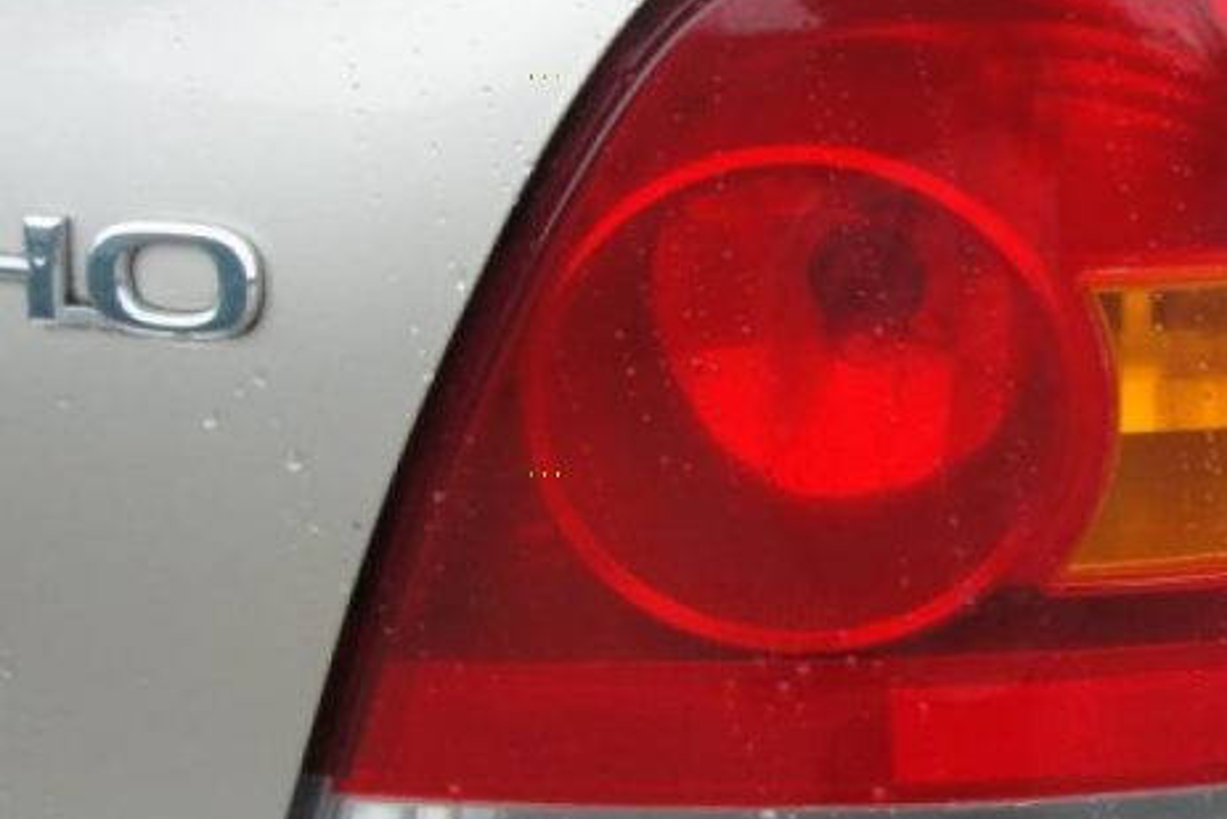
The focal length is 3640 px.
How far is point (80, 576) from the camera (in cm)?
79.8
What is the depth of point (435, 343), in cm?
78.0
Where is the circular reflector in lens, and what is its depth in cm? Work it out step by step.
Pixel: (812, 401)
Edge pixels: (526, 385), (1109, 422)
Apparent size = sqrt((1109 - 526)^2 + (422 - 385)^2) = 584 px
Physical size ≈ 12.8 cm
Distance from the camera = focal length * physical size / apparent size = 3640 * 12.8 / 584 = 79.8 cm
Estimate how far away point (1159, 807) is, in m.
0.838
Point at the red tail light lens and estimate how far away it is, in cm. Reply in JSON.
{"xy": [1013, 359], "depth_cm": 79.6}
